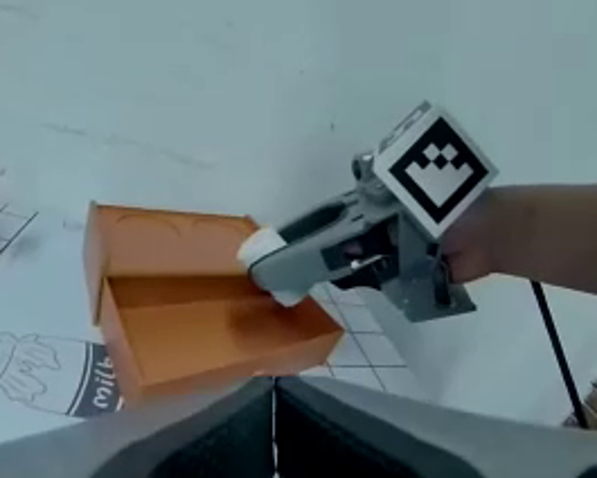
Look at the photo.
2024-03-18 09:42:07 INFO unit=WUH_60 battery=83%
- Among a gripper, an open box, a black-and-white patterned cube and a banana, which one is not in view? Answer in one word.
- Banana
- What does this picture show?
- A hand-held gripper with a patterned cube marker holds a white object at an open orange box on a pale surface with printed drawings.
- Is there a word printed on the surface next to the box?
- Yes, a word is printed there.
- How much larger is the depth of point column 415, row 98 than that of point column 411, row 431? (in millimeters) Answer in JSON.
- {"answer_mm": 462}
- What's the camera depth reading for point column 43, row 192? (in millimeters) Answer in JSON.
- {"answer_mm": 440}
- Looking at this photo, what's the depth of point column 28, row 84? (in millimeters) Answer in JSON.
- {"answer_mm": 369}
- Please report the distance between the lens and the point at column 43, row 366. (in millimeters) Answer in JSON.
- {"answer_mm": 251}
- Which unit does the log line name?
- Unit WUH_60
